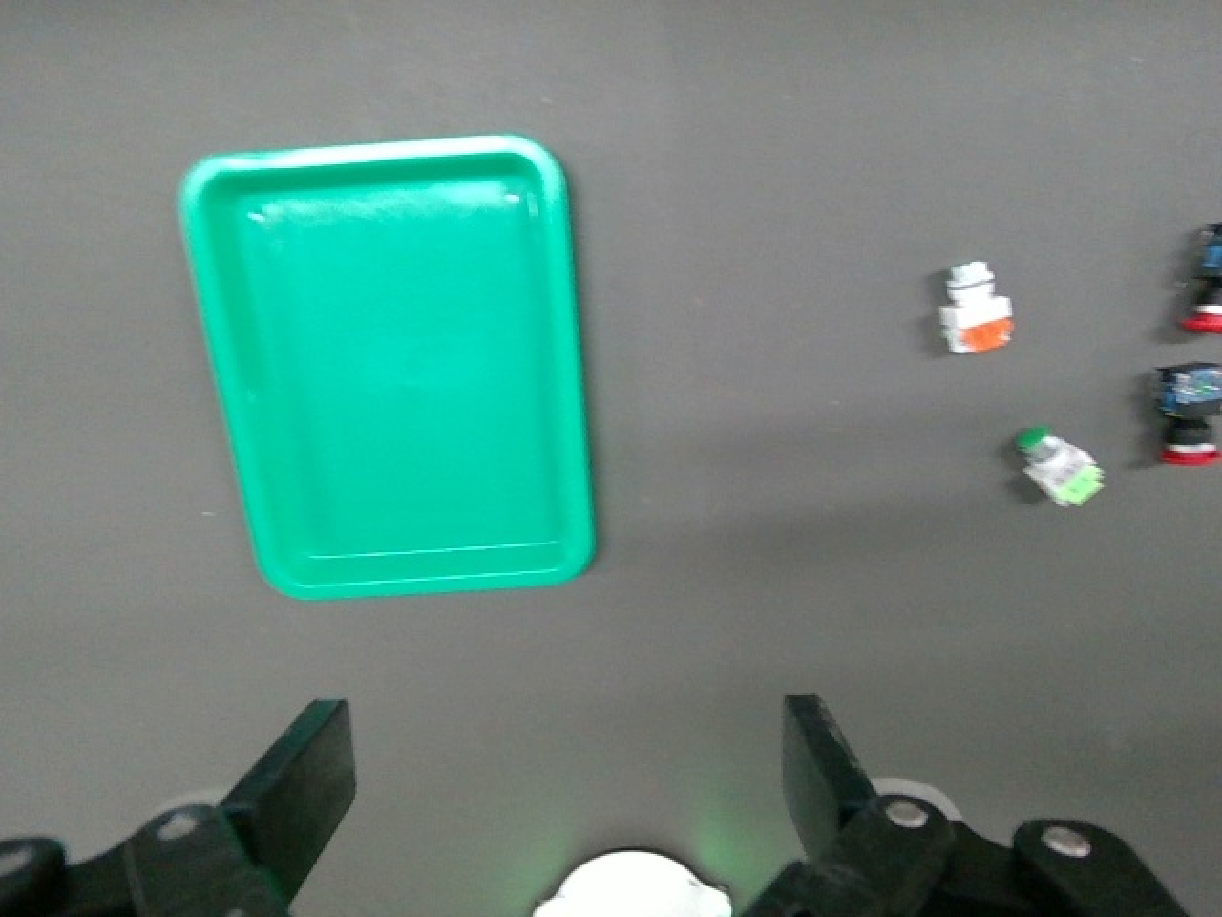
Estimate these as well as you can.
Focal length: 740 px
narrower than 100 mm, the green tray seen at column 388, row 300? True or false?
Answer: false
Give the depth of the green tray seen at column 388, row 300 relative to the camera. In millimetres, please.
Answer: 550
